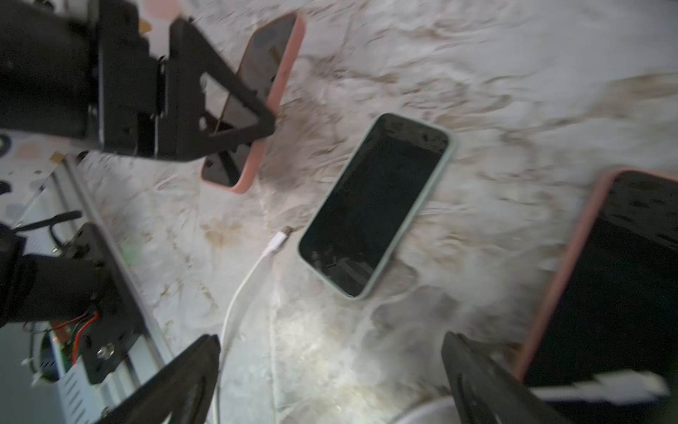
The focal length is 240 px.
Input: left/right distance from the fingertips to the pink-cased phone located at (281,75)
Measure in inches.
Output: left by 1.7
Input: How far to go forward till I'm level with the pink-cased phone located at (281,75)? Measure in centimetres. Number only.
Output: 14.7
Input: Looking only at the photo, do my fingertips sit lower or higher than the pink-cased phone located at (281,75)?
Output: lower
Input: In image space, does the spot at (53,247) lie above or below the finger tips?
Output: above
